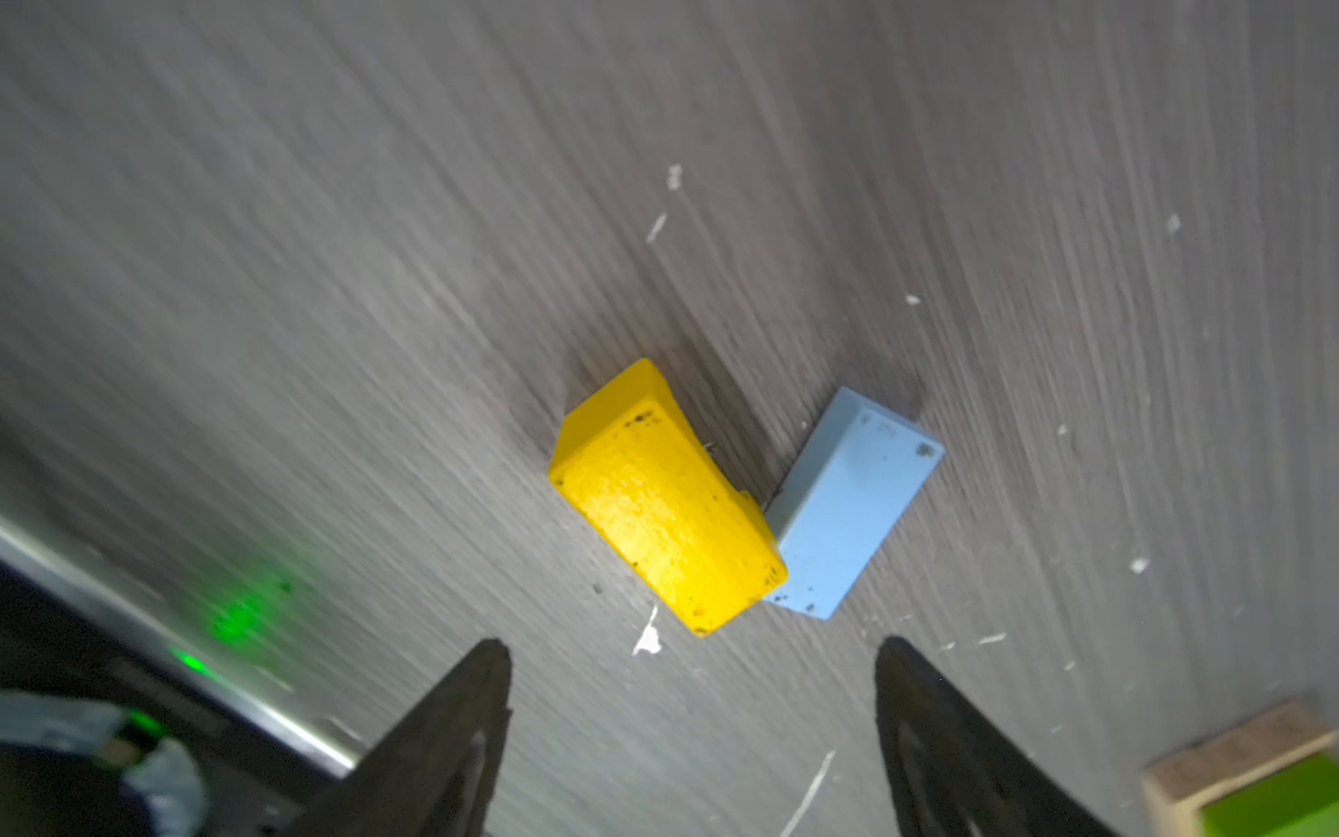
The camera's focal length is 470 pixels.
In a left-right mirrored copy of the photo, which side of the blue cube near [867, 460] is the yellow brick near [634, 472] on, right or left?
A: left B: right

B

Suppose the frame gets spun around a half turn. Would the blue cube near [867, 460] then be to the right or left of the yellow brick near [634, 472]?
A: right B: left

B

